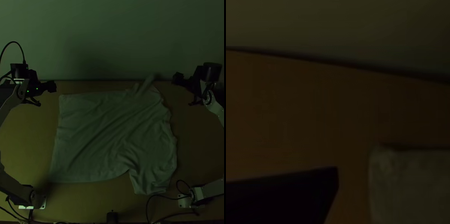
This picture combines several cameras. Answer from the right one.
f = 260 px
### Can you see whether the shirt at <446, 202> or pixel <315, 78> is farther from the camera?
Pixel <315, 78> is the more distant one.

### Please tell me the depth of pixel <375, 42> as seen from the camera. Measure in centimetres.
Roughly 34.4 cm.

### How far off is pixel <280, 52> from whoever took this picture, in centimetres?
Maybe 39.1 cm.

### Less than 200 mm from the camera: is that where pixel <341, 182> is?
no

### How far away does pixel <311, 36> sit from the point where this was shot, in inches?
14.0 in.

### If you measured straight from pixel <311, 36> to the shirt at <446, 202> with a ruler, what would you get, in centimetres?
Around 27.9 cm, point to point.

